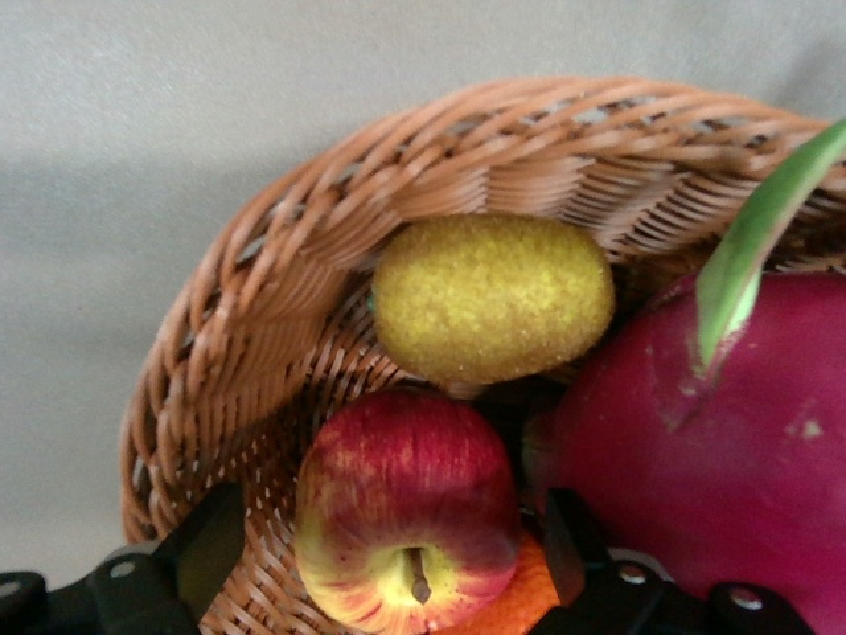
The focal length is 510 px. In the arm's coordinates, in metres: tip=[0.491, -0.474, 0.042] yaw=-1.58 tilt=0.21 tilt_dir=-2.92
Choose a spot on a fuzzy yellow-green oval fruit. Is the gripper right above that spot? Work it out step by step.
Fuzzy yellow-green oval fruit: pixel (492, 299)
Where the gripper would land: (395, 517)
Error right in the image ≈ 0.026 m
Error up in the image ≈ 0.077 m
Image right, in the arm's axes = (cos(yaw), sin(yaw)) = (cos(-1.58), sin(-1.58)) = (-0.009, -1.000)
Image up, in the arm's axes = (-sin(yaw), cos(yaw)) = (1.000, -0.009)
Move = error right × image right + error up × image up = 0.026 × (-0.009, -1.000) + 0.077 × (1.000, -0.009) = (0.077, -0.027) m
Target = tip + move = (0.491, -0.474) + (0.077, -0.027) = (0.568, -0.501) m
Distance to move = √(0.077² + (-0.027)²) = 0.082 m
Lined up (within 0.02 m)? 0.082 ≥ 0.02, so no
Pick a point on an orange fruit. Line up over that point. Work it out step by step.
Orange fruit: pixel (516, 606)
Where the gripper would land: (395, 517)
Error right in the image ≈ 0.036 m
Error up in the image ≈ -0.023 m
Image right, in the arm's axes = (cos(yaw), sin(yaw)) = (cos(-1.58), sin(-1.58)) = (-0.009, -1.000)
Image up, in the arm's axes = (-sin(yaw), cos(yaw)) = (1.000, -0.009)
Move = error right × image right + error up × image up = 0.036 × (-0.009, -1.000) + (-0.023) × (1.000, -0.009) = (-0.023, -0.036) m
Target = tip + move = (0.491, -0.474) + (-0.023, -0.036) = (0.468, -0.510) m
Distance to move = √((-0.023)² + (-0.036)²) = 0.043 m
Lined up before moving (within 0.02 m)? 0.043 ≥ 0.02, so no
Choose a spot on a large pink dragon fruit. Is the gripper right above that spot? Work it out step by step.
Large pink dragon fruit: pixel (714, 462)
Where the gripper would land: (395, 517)
Error right in the image ≈ 0.068 m
Error up in the image ≈ 0.049 m
Image right, in the arm's axes = (cos(yaw), sin(yaw)) = (cos(-1.58), sin(-1.58)) = (-0.009, -1.000)
Image up, in the arm's axes = (-sin(yaw), cos(yaw)) = (1.000, -0.009)
Move = error right × image right + error up × image up = 0.068 × (-0.009, -1.000) + 0.049 × (1.000, -0.009) = (0.048, -0.068) m
Target = tip + move = (0.491, -0.474) + (0.048, -0.068) = (0.539, -0.542) m
Distance to move = √(0.048² + (-0.068)²) = 0.083 m
Lined up (within 0.02 m)? 0.083 ≥ 0.02, so no
